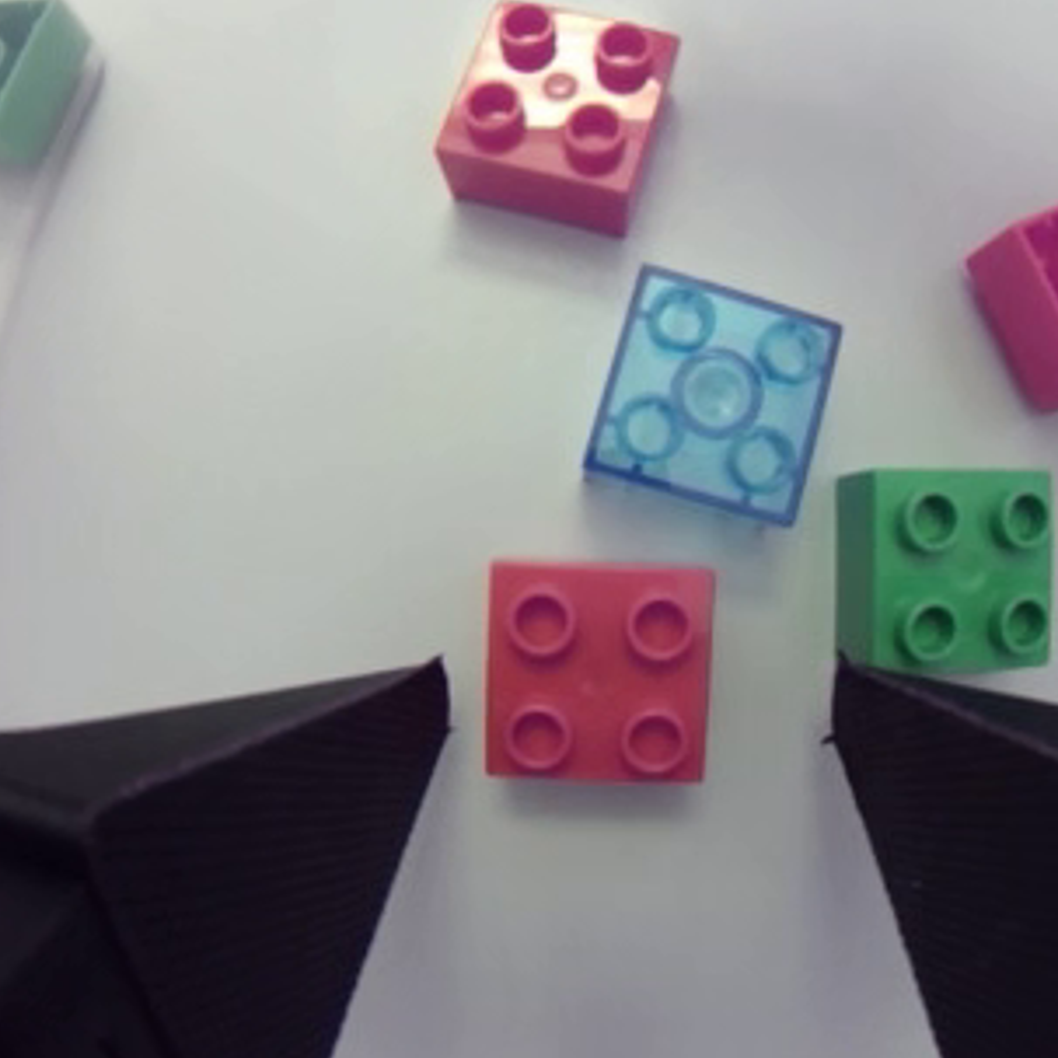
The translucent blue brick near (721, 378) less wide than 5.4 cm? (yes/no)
yes
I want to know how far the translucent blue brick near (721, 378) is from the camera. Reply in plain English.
The camera sees the translucent blue brick near (721, 378) at a depth of 112 mm.
